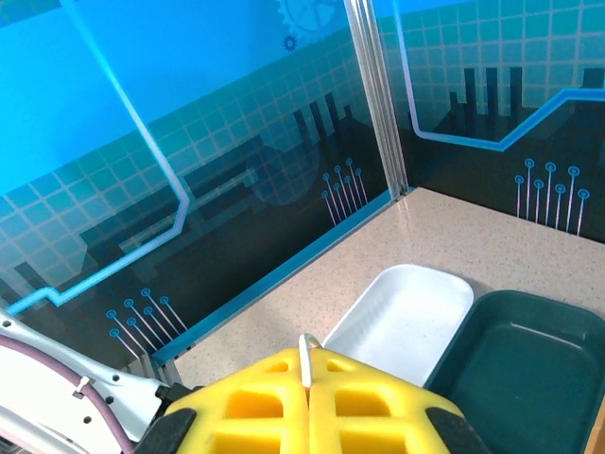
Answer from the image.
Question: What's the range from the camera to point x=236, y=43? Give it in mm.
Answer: ~664 mm.

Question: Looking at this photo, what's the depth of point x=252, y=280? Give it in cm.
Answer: ~85.7 cm.

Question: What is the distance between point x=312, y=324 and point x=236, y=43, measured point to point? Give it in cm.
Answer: ~53.3 cm.

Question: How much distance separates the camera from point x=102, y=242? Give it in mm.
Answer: ~652 mm.

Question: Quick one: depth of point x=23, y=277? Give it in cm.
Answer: ~60.5 cm.

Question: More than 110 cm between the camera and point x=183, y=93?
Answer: Nope.

